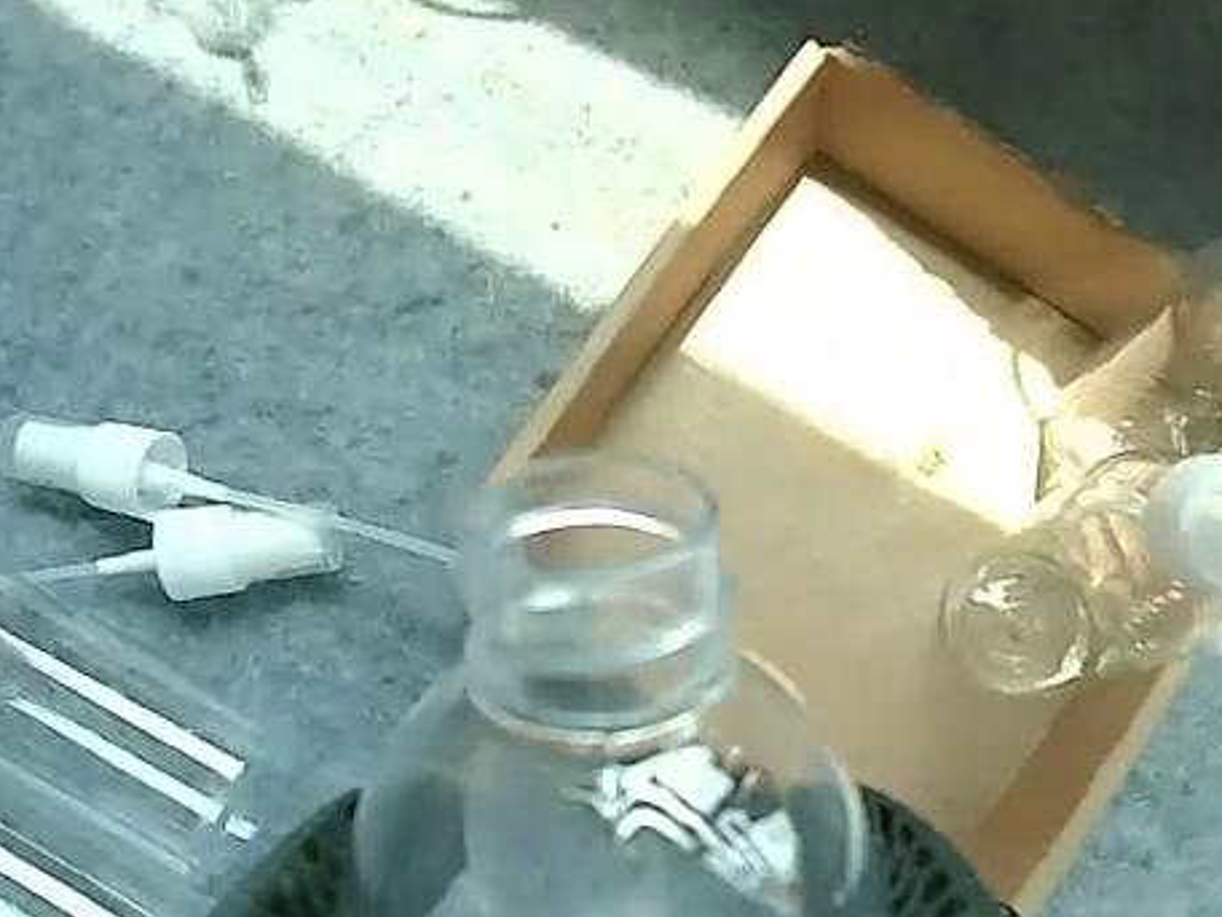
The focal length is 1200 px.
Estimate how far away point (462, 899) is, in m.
0.100
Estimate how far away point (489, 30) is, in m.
0.341
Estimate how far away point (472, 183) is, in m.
0.332
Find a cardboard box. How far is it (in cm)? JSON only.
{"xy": [845, 333], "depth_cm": 32.6}
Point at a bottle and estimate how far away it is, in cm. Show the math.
Position in the image: (615, 835)
Edges: (357, 835), (866, 835)
Apparent size = 866 - 357 = 509 px
True size ≈ 4.5 cm
Distance = focal length * true size / apparent size = 1200 * 4.5 / 509 = 10.6 cm
